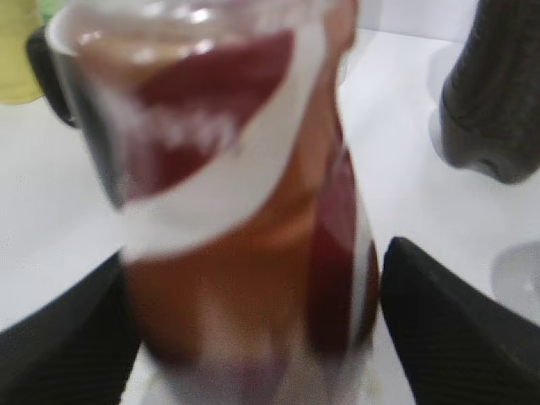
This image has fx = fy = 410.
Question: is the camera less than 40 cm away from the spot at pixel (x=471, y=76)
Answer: Yes

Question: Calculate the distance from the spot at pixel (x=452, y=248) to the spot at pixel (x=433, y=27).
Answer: Approx. 19.6 cm

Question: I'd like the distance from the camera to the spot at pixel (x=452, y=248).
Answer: Approx. 16.9 cm

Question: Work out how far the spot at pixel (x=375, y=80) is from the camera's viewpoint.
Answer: Approx. 26.7 cm

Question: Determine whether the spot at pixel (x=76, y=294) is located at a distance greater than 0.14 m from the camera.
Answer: No

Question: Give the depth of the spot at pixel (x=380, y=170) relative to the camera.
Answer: Approx. 20.4 cm

